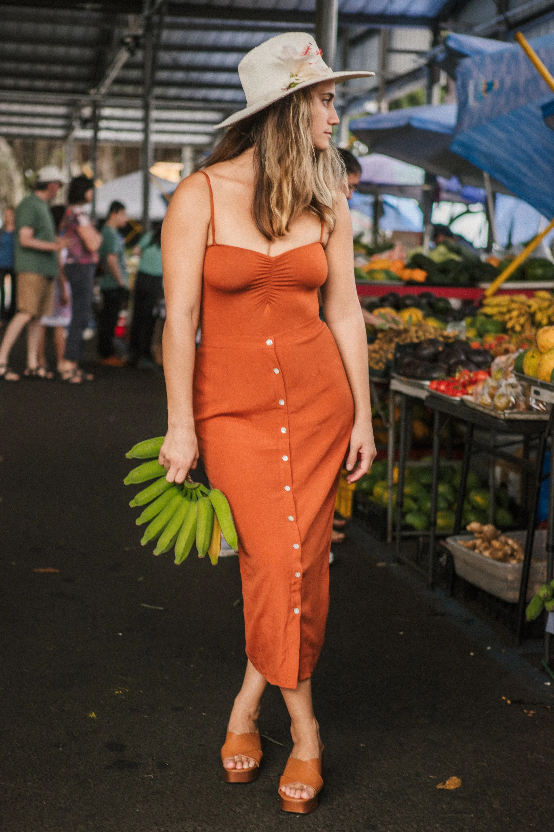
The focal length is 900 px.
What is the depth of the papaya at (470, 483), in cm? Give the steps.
Endpoints: (451, 482), (481, 482)
Real size ~ 16.2 cm
Size in pixels = 481 - 451 = 30 px
Distance from the camera = focal length * real size / size in pixels = 900 * 16.2 / 30 = 486.0 cm
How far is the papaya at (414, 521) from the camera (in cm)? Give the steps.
Endpoints: (403, 520), (428, 520)
Real size ~ 13.0 cm
Size in pixels = 428 - 403 = 25 px
Distance from the camera = focal length * real size / size in pixels = 900 * 13.0 / 25 = 468.0 cm
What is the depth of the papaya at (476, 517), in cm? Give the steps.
Endpoints: (462, 516), (488, 516)
Real size ~ 13.0 cm
Size in pixels = 488 - 462 = 26 px
Distance from the camera = focal length * real size / size in pixels = 900 * 13.0 / 26 = 450.0 cm
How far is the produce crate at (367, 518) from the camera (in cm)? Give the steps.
Endpoints: (355, 491), (384, 540)
Real size ~ 32.3 cm
Size in pixels = sqrt((384 - 355)**2 + (540 - 491)**2) = 57 px
Distance from the camera = focal length * real size / size in pixels = 900 * 32.3 / 57 = 510.0 cm
